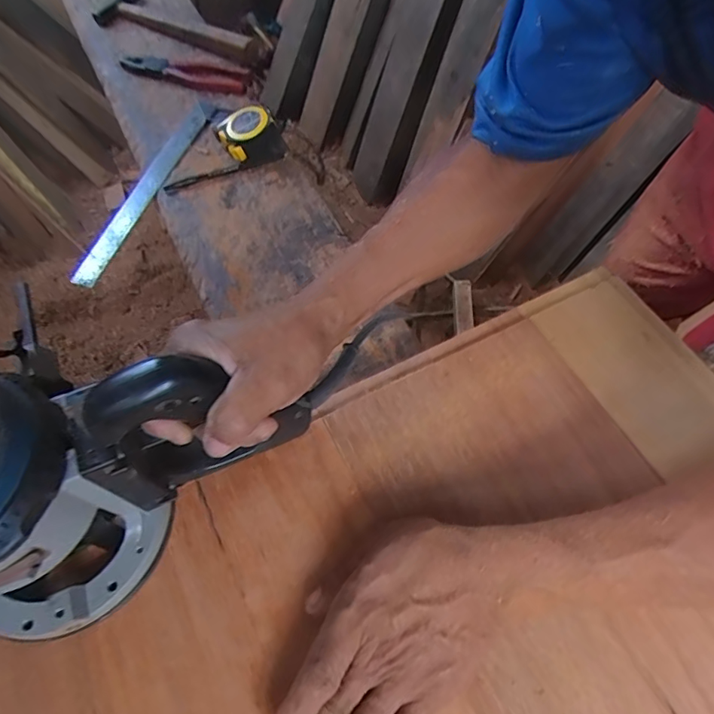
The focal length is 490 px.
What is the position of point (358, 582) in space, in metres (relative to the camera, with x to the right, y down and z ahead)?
(0.001, 0.142, 0.309)

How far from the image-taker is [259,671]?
0.323 m

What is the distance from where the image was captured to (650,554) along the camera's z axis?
10.98 inches

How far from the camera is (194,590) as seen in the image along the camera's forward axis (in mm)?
345

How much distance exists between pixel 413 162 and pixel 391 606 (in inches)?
43.07

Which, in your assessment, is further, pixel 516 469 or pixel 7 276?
pixel 7 276

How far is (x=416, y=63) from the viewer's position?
1.110 meters

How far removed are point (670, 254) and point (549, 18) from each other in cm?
46.6

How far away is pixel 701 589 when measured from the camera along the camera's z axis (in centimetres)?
27.4

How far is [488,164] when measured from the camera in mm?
376

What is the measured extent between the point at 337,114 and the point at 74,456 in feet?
4.452

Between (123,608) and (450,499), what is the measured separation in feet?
0.791

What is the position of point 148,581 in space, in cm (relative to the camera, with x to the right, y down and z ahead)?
(-14.7, 15.8, 34.6)

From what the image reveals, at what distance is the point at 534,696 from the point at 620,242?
2.007 feet

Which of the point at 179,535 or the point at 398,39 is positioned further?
the point at 398,39

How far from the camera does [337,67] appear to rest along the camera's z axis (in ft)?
4.422

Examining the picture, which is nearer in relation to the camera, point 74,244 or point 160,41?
point 160,41

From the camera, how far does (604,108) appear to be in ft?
1.056

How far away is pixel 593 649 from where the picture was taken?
1.050 ft

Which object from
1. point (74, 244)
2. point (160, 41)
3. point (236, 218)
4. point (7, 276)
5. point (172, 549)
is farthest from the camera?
point (74, 244)

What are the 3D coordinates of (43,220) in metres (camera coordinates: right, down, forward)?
(-0.631, -0.275, 0.989)

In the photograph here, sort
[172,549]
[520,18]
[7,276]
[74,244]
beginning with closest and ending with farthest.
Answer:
1. [520,18]
2. [172,549]
3. [7,276]
4. [74,244]

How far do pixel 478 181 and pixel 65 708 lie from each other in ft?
1.502
